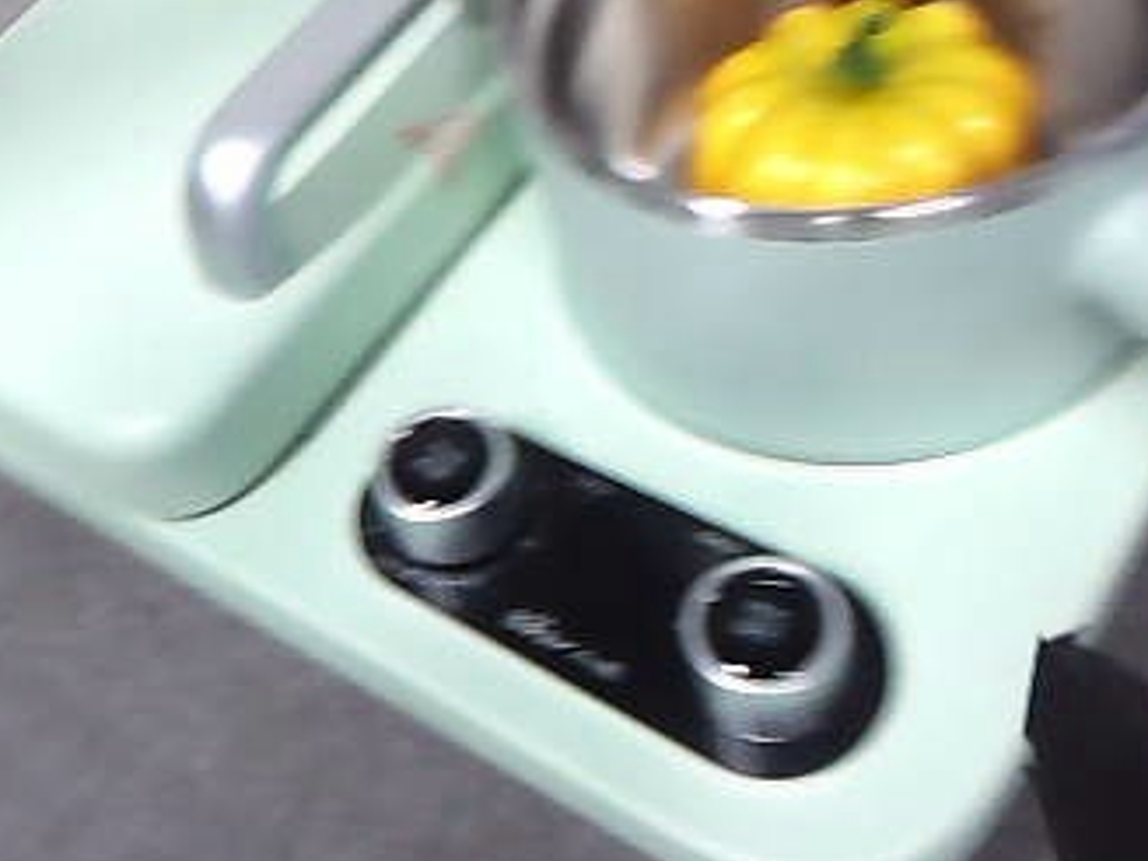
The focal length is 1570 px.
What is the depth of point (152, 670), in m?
0.438
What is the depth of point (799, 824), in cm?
31.5
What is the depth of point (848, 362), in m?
0.334
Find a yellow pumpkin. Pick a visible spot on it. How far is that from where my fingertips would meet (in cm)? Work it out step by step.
Where the fingertips would meet: at (453, 696), depth: about 12.3 cm
Yellow pumpkin: at (866, 103), depth: about 36.4 cm
Ahead = object depth - fingertip depth = 36.4 - 12.3 = 24.1 cm
Right of the fingertips: about 9.7 cm
Down from the fingertips: about -7.9 cm
Distance = sqrt(ahead^2 + right^2 + down^2) = sqrt(24.1^2 + 9.7^2 + (-7.9)^2) = 27.2 cm
